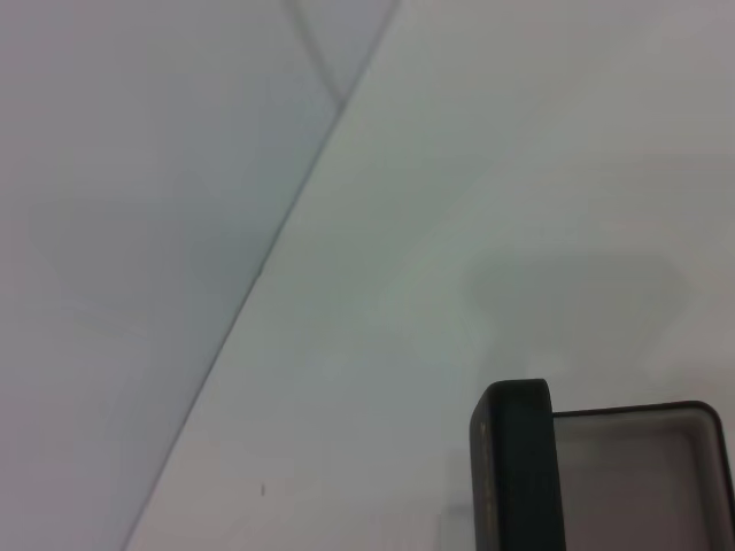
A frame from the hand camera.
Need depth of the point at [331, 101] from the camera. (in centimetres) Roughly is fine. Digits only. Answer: 50
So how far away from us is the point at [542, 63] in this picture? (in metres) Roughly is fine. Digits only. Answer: 0.47
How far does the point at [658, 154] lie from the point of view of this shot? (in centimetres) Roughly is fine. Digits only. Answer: 40
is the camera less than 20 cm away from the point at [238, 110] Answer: No.
